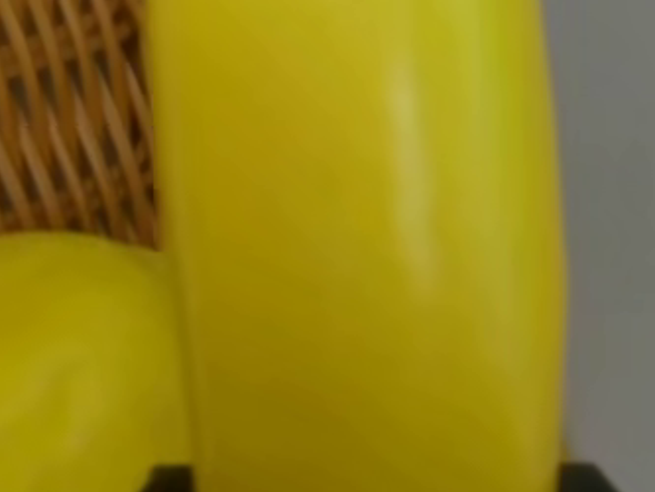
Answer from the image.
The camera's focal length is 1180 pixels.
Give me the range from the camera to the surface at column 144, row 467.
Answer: roughly 151 mm
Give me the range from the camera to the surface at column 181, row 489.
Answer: roughly 109 mm
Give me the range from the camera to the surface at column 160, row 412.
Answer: roughly 154 mm
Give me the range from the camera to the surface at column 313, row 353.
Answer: roughly 90 mm
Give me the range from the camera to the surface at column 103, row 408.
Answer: roughly 150 mm
